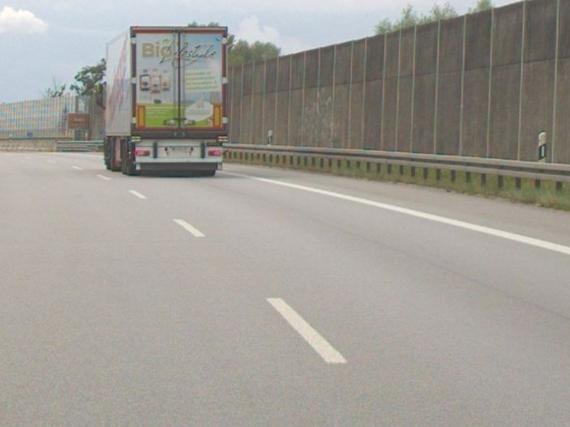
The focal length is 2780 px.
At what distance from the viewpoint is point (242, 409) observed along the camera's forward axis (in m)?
14.6

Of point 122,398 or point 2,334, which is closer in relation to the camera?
point 122,398

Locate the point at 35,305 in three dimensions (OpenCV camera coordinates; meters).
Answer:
(-1.99, 0.72, 22.12)

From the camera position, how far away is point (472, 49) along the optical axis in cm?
7405

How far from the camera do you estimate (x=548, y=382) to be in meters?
15.9

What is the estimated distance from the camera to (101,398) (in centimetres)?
1494

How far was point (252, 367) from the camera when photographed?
55.3 ft

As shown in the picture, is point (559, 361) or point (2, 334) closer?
point (559, 361)

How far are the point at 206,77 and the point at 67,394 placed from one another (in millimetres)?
57993

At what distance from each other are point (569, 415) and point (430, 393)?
1.27 m

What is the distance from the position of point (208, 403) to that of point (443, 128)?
63.7 meters

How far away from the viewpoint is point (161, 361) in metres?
17.2

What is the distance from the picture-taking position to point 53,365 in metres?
16.7

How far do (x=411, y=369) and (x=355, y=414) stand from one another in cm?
258

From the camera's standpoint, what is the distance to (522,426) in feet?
44.9

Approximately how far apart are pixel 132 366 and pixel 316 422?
3155 mm

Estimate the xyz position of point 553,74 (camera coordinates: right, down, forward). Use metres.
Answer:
(6.03, -3.11, 62.91)

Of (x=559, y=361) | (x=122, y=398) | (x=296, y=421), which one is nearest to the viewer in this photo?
(x=296, y=421)

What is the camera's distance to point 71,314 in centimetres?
2110

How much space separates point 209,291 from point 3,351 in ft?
20.5

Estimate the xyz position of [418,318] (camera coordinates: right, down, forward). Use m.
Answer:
(1.00, 0.78, 20.86)

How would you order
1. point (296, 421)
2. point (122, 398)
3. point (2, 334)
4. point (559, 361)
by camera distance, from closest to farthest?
point (296, 421), point (122, 398), point (559, 361), point (2, 334)
